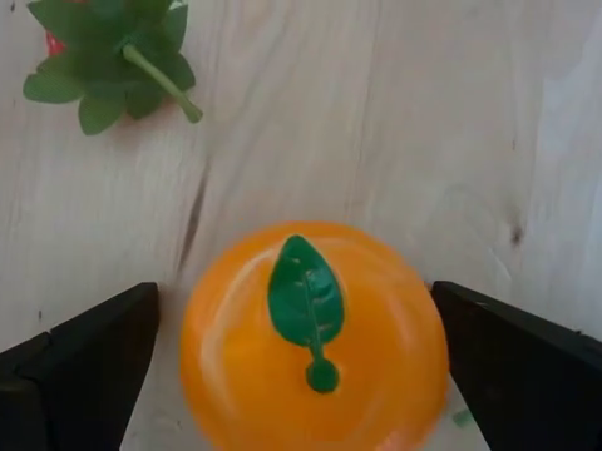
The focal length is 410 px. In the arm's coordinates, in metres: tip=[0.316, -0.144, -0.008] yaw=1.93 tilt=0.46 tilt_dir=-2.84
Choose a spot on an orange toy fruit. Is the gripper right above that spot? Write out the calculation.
Orange toy fruit: at (312, 338)
Where the gripper would land: (284, 300)
Gap right in the picture: about 0.001 m
Gap up in the picture: about -0.006 m
Picture right, in the arm's axes = (cos(yaw), sin(yaw)) = (cos(1.93), sin(1.93)) = (-0.352, 0.936)
Picture up, in the arm's axes = (-sin(yaw), cos(yaw)) = (-0.936, -0.352)
Move = gap right * picture right + gap up * picture up = 0.001 * (-0.352, 0.936) + (-0.006) * (-0.936, -0.352) = (0.005, 0.003) m
Goal = tip + move = (0.316, -0.144) + (0.005, 0.003) = (0.321, -0.141) m
Distance to move = sqrt(0.005^2 + 0.003^2) = 0.006 m
Lined up (within 0.02 m)? 0.006 < 0.02, so yes
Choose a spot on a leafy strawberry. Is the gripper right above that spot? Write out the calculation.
Leafy strawberry: at (113, 57)
Where the gripper would land: (284, 300)
Gap right in the picture: about -0.039 m
Gap up in the picture: about 0.053 m
Picture right, in the arm's axes = (cos(yaw), sin(yaw)) = (cos(1.93), sin(1.93)) = (-0.352, 0.936)
Picture up, in the arm's axes = (-sin(yaw), cos(yaw)) = (-0.936, -0.352)
Move = gap right * picture right + gap up * picture up = -0.039 * (-0.352, 0.936) + 0.053 * (-0.936, -0.352) = (-0.036, -0.055) m
Goal = tip + move = (0.316, -0.144) + (-0.036, -0.055) = (0.280, -0.199) m
Distance to move = sqrt((-0.036)^2 + (-0.055)^2) = 0.066 m
Lined up (within 0.02 m)? 0.066 >= 0.02, so no
